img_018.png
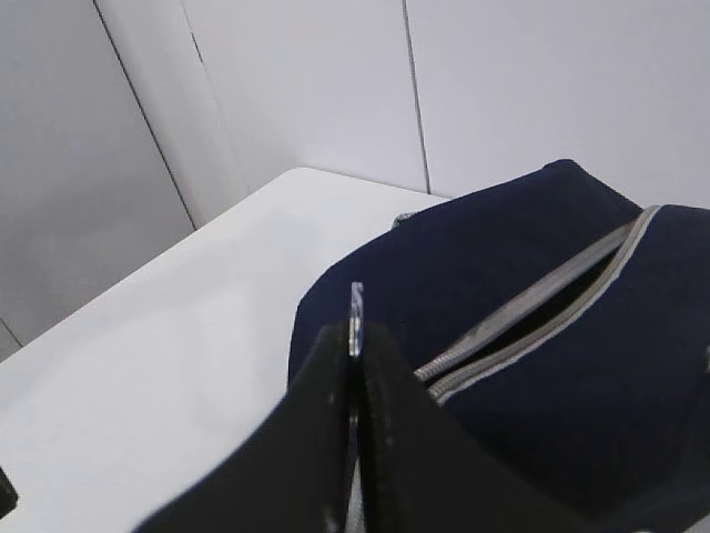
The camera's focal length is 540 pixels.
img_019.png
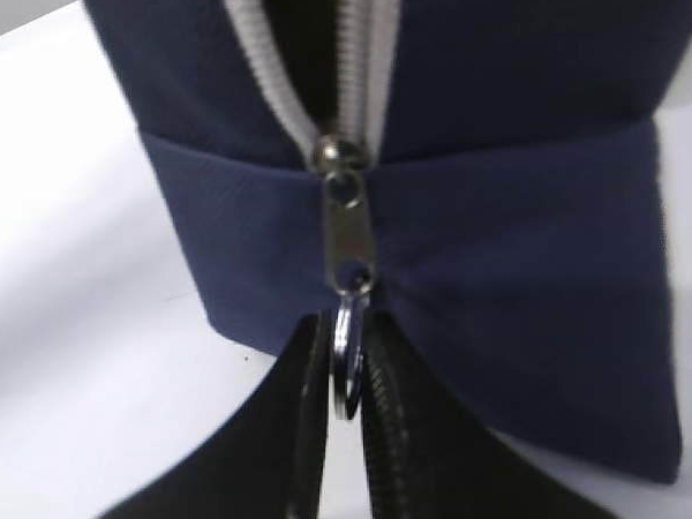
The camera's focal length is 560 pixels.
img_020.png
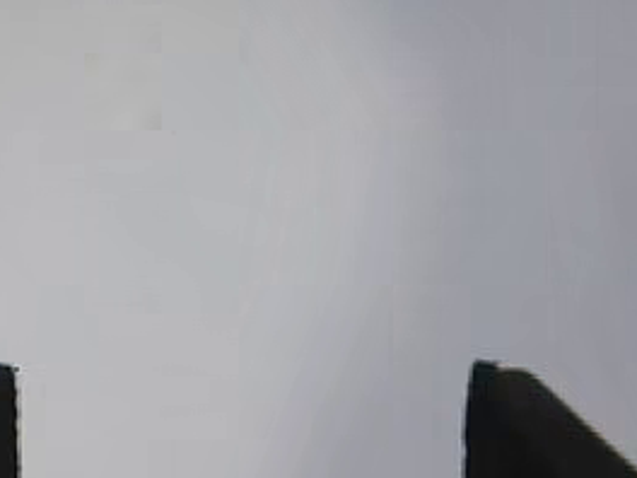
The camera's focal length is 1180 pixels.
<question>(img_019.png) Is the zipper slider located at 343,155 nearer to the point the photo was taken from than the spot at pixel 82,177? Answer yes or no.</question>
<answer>yes</answer>
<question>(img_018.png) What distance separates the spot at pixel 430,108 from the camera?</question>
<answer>around 64.6 cm</answer>
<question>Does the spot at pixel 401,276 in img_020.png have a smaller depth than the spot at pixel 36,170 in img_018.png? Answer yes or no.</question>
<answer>yes</answer>
